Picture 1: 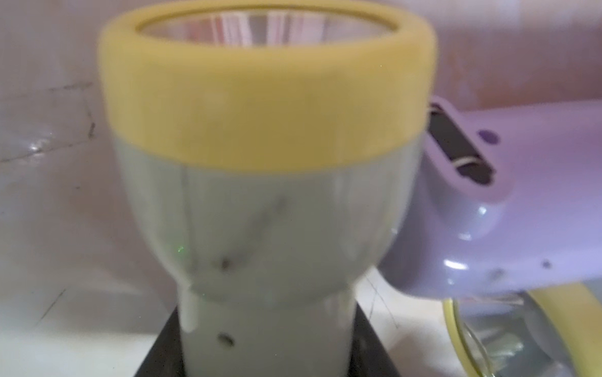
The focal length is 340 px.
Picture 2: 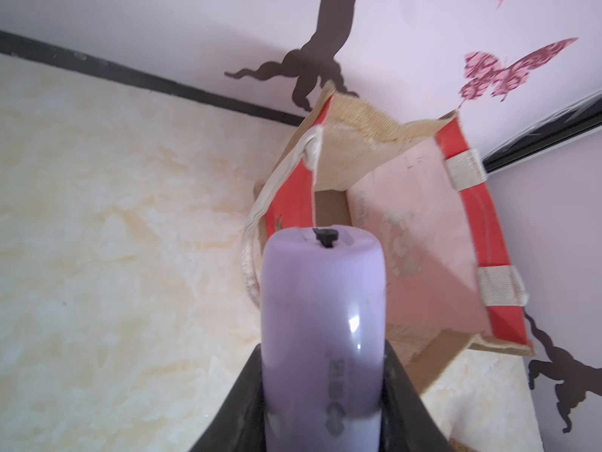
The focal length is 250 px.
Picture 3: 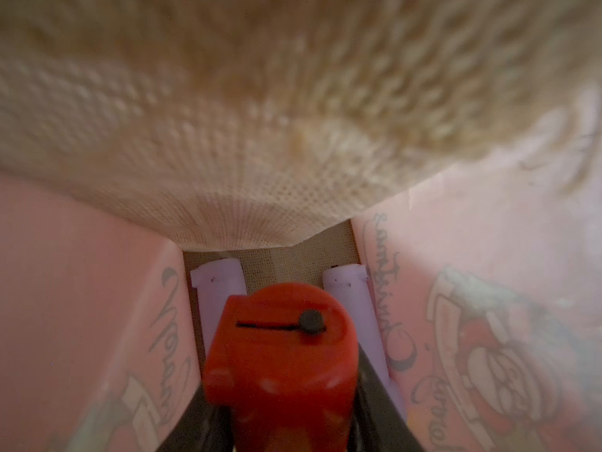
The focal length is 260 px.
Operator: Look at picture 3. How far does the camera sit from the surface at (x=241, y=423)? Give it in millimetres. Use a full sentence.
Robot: The camera is separated from the surface at (x=241, y=423) by 65 millimetres.
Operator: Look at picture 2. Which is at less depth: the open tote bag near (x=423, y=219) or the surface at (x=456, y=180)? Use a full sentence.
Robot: Of the open tote bag near (x=423, y=219) and the surface at (x=456, y=180), the lower depth value goes to the surface at (x=456, y=180).
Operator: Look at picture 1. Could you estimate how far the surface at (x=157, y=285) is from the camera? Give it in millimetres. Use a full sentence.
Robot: The depth at the surface at (x=157, y=285) is 90 millimetres.
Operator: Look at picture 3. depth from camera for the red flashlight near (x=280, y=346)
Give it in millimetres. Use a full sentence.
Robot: The red flashlight near (x=280, y=346) has a depth from the camera of 65 millimetres.
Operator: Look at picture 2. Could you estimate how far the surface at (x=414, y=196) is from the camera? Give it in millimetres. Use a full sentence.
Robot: The surface at (x=414, y=196) has a depth from the camera of 354 millimetres.
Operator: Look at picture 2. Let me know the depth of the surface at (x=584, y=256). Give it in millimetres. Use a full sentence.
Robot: The surface at (x=584, y=256) has a depth from the camera of 548 millimetres.
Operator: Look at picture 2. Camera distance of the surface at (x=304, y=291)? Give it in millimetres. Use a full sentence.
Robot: From the lens, the surface at (x=304, y=291) is about 69 millimetres away.
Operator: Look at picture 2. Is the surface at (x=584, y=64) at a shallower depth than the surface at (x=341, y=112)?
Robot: No.
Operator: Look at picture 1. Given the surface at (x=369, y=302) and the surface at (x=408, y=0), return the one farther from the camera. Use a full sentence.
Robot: Of the surface at (x=369, y=302) and the surface at (x=408, y=0), the one sitting further away is the surface at (x=369, y=302).
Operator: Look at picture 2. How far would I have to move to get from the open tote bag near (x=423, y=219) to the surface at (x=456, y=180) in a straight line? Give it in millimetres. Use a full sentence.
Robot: The straight-line distance between the open tote bag near (x=423, y=219) and the surface at (x=456, y=180) is 68 millimetres.
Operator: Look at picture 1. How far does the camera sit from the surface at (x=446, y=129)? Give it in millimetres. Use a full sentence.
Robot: The surface at (x=446, y=129) appears at a camera distance of 63 millimetres.
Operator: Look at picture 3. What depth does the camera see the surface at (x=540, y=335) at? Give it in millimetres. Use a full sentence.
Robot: Along the camera's viewing axis, the surface at (x=540, y=335) is 137 millimetres out.
